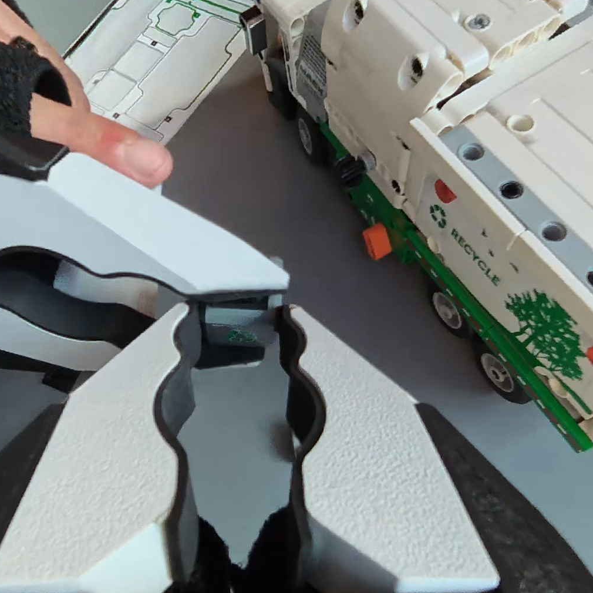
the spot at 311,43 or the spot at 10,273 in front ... the spot at 10,273
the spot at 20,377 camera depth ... 9.0 inches
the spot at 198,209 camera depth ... 10.3 inches
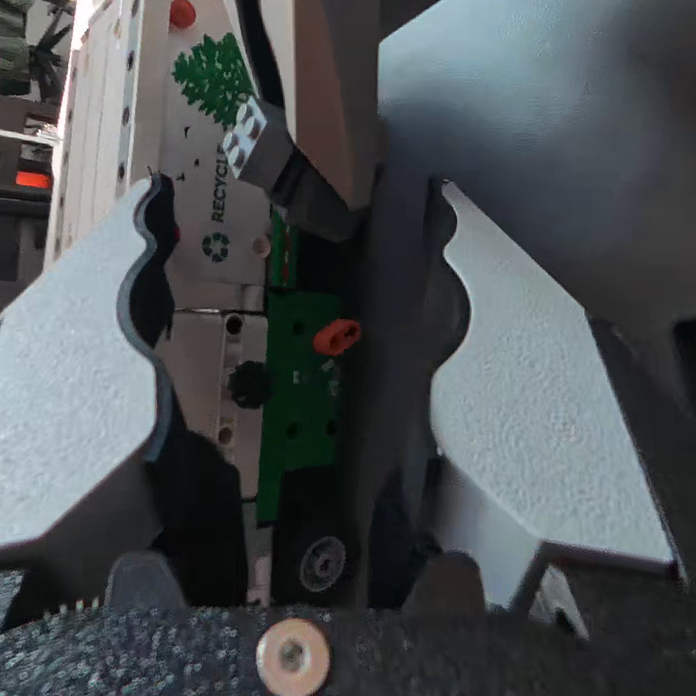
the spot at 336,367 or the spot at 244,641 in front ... the spot at 244,641
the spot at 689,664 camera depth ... 2.4 inches
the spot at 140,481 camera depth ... 2.8 inches
